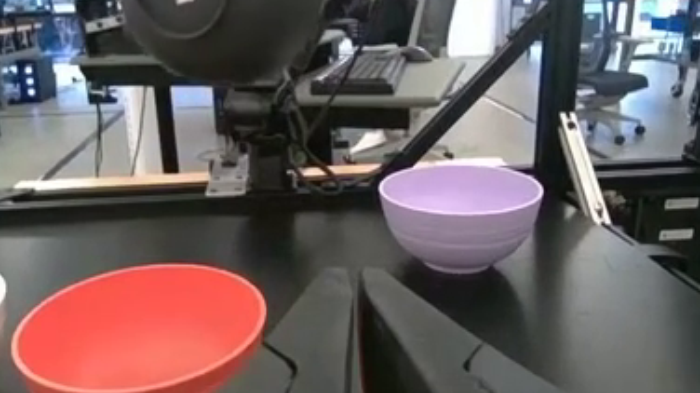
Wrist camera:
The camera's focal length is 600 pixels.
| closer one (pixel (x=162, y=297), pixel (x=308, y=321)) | Pixel (x=308, y=321) |
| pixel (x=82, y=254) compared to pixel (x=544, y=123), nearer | Pixel (x=82, y=254) |
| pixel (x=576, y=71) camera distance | 77 centimetres |
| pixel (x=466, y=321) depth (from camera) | 51 centimetres |
